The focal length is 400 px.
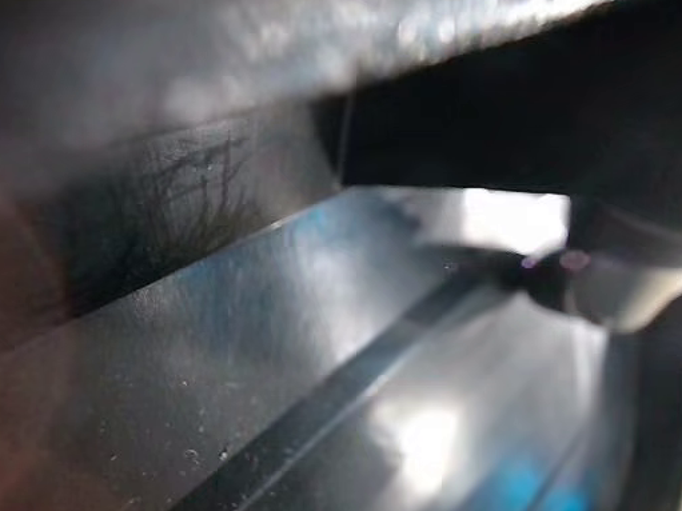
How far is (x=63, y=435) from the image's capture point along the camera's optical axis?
68 millimetres

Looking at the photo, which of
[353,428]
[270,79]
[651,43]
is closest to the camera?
[651,43]

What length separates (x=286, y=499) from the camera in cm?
8.6

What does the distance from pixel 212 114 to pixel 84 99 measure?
0.02m

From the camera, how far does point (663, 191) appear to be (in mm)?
51

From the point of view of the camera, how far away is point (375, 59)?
0.06 m

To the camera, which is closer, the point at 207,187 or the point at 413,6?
the point at 413,6

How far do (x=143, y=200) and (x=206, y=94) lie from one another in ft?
0.07

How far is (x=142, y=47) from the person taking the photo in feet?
0.20

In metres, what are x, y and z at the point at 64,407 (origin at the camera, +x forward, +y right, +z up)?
(0.068, -0.045, -0.025)

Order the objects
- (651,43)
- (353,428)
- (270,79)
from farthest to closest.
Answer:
(353,428) > (270,79) > (651,43)

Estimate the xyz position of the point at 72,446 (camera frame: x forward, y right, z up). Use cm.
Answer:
(6.9, -4.5, -3.2)

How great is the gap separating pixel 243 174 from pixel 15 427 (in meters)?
0.06

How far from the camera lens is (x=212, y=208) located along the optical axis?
78 mm

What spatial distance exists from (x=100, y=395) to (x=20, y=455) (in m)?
0.01

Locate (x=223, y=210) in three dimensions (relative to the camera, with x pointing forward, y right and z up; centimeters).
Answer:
(7.9, -2.2, 0.9)

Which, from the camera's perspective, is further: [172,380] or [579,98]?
[172,380]

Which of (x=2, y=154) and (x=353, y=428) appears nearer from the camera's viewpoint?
(x=2, y=154)

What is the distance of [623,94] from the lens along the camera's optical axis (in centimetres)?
5.2

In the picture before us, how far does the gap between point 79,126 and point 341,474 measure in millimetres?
86

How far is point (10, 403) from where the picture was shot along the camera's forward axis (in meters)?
0.07

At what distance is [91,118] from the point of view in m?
0.07
